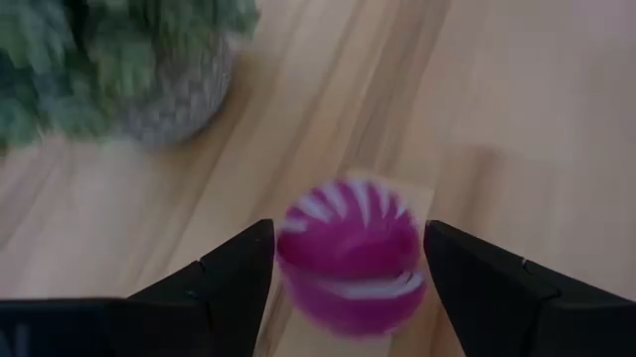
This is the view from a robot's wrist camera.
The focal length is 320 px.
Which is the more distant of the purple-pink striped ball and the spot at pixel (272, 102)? spot at pixel (272, 102)
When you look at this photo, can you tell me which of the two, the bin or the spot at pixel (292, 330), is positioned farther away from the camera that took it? not in the image
